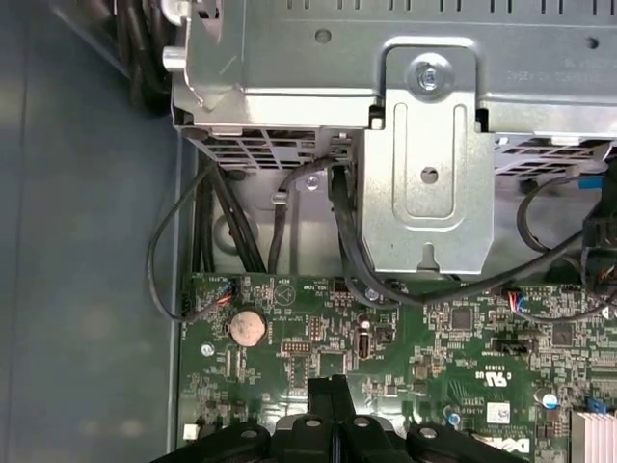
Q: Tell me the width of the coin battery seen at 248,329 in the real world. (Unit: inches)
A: around 0.8 inches
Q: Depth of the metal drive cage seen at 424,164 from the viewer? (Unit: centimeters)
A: around 14.0 centimeters
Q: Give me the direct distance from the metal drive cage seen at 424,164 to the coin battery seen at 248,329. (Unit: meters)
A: around 0.134 meters
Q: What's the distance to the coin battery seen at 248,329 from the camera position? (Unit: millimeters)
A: around 216 millimeters
